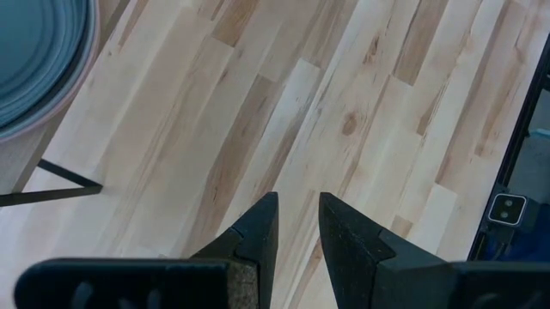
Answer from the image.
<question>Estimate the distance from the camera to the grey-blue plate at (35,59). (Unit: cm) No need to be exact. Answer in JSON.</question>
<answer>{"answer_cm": 19}</answer>
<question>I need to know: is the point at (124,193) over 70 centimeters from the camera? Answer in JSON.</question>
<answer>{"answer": false}</answer>
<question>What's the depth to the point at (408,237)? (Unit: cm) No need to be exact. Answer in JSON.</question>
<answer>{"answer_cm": 41}</answer>
